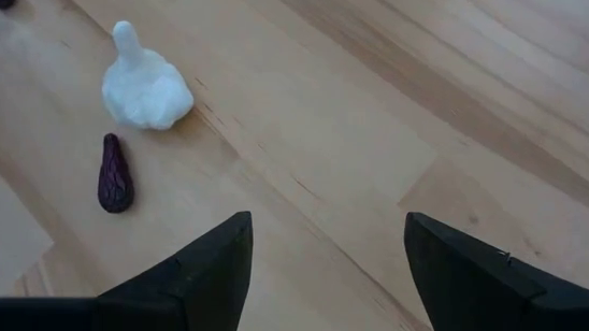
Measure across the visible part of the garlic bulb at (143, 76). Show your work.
Actual span: about 5.1 cm
Endpoints: (109, 112), (162, 57)
Span in the image = sqrt((162 - 109)^2 + (112 - 57)^2) = 76 px
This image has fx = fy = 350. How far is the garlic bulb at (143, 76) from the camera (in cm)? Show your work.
Distance = focal length * actual span / span in the image = 350 * 5.1 / 76 = 23.5 cm
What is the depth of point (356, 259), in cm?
22.8
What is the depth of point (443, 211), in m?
0.228
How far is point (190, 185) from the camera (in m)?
0.252
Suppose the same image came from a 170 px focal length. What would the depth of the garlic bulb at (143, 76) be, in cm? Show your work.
Distance = focal length * actual span / span in the image = 170 * 5.1 / 76 = 11.4 cm
